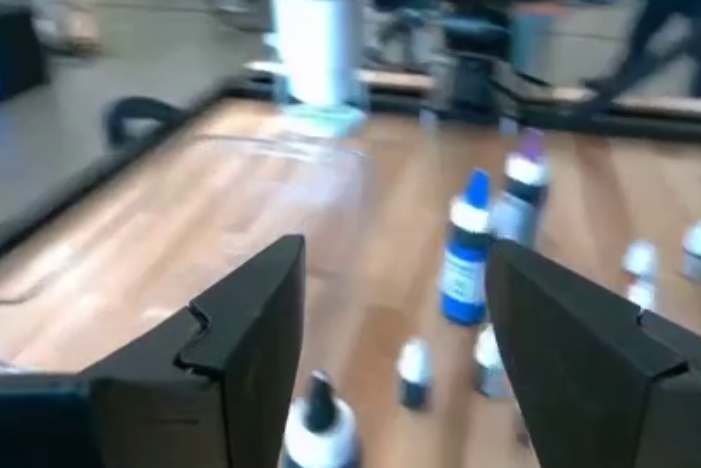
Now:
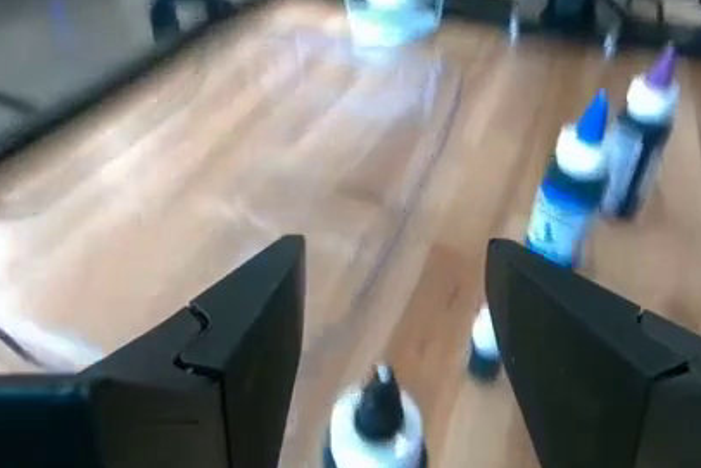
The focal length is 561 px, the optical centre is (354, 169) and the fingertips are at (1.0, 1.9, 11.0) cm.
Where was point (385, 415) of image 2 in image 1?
[323, 411]
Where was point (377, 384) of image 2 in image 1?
[315, 387]
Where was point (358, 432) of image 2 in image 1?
[303, 425]
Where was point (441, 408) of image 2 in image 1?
[378, 436]
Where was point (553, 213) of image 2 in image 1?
[460, 270]
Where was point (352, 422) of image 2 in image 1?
[298, 419]
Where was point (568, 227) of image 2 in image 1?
[472, 280]
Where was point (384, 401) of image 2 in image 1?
[321, 400]
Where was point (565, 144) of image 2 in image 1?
[461, 211]
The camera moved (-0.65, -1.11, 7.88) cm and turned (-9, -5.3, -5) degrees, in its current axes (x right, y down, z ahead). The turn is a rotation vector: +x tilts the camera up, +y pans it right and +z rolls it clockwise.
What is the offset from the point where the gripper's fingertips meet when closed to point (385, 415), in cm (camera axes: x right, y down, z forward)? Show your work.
In image 1: (323, 411)
Lens distortion: small
Corrected for the turn = (323, 411) rotated by (9, 5.3, 5) degrees = (359, 311)
Parallax in y = 311 - 415 = -104 px
Pixels from centre = 311 - 169 = 142 px
Depth = (focal length × move down - pixels from centre × move ahead) / parallax = (561 × (-1.11) - 142 × 7.88) / (-104) = (-622.71 - 1118.96) / (-104) = -1741.67 / (-104) = 16.7 cm
Right of the camera = (x - centre x) × depth / focal length = (385 - 354) × 16.7 / 561 = 0.9 cm
Down from the camera = (y - centre y) × depth / focal length = (415 - 169) × 16.7 / 561 = 7.3 cm
From the fingertips = (right, down, depth) - fingertips = (0.9, 7.3, 16.7) - (1.0, 1.9, 11.0) = (-0.1, 5.4, 5.7) cm
Between the fingers? no
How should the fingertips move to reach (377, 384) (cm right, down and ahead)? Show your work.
In image 1: (315, 387)
Lens distortion: small
Corrected for the turn = (315, 387) rotated by (9, 5.3, 5) degrees = (353, 288)
Parallax in y = 288 - 384 = -96 px
Pixels from centre = 288 - 169 = 119 px
Depth = (focal length × move down - pixels from centre × move ahead) / parallax = (561 × (-1.11) - 119 × 7.88) / (-96) = (-622.71 - 937.72) / (-96) = -1560.43 / (-96) = 16.3 cm
Right of the camera = (x - centre x) × depth / focal length = (377 - 354) × 16.3 / 561 = 0.7 cm
Down from the camera = (y - centre y) × depth / focal length = (384 - 169) × 16.3 / 561 = 6.2 cm
From the fingertips = (right, down, depth) - fingertips = (0.7, 6.2, 16.3) - (1.0, 1.9, 11.0) = (-0.3, 4.3, 5.3) cm
Between the fingers? no
